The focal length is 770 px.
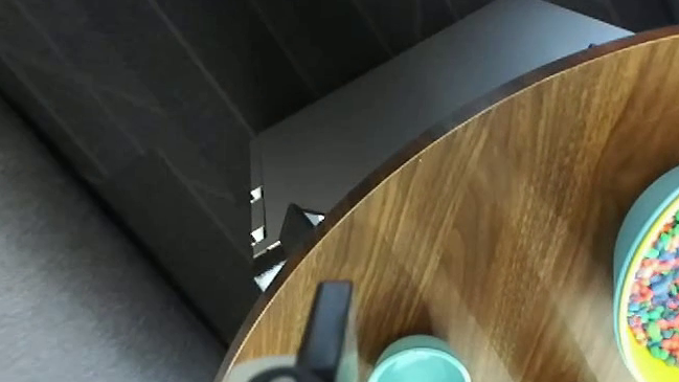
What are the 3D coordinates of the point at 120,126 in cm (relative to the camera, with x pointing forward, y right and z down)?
(139.6, -37.8, -11.3)

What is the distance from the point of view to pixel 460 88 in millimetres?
1036

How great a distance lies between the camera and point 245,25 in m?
1.358

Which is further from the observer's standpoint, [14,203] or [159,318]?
[159,318]

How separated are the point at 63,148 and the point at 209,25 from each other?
335mm

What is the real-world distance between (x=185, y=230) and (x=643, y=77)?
1146 millimetres

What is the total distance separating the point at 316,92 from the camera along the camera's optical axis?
1.409 meters

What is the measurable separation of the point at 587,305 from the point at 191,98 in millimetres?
1025

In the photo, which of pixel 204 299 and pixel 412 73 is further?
pixel 204 299

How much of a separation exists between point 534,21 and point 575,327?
75.3 centimetres

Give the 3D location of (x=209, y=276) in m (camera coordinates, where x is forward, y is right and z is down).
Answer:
(1.507, -0.246, 0.166)

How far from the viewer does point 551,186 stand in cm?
45.2

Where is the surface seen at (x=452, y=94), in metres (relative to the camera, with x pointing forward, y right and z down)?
(1.039, 0.155, -0.131)

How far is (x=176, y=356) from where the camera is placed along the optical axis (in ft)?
4.112

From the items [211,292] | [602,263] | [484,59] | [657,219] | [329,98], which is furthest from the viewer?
[211,292]

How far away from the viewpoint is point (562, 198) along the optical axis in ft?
1.493

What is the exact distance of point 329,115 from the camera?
4.160 ft

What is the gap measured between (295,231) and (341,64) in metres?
0.601

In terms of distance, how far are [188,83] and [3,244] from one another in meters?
0.430

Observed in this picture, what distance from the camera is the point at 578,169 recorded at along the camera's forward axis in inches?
17.66

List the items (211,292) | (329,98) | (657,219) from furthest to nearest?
(211,292) > (329,98) > (657,219)

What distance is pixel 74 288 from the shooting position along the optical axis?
3.791 feet

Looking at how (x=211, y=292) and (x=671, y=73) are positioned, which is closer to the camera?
(x=671, y=73)
